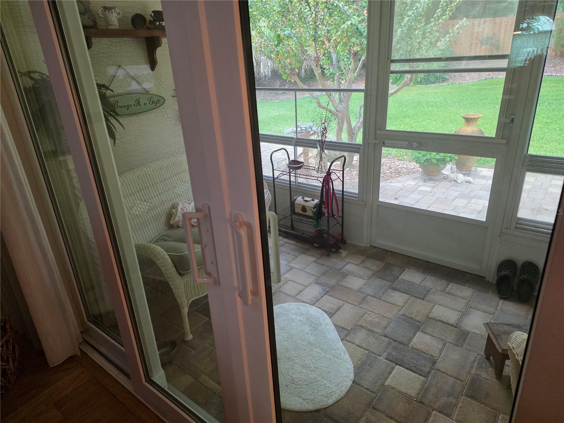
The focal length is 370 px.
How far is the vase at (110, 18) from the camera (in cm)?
239.8
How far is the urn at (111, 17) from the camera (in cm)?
239.8
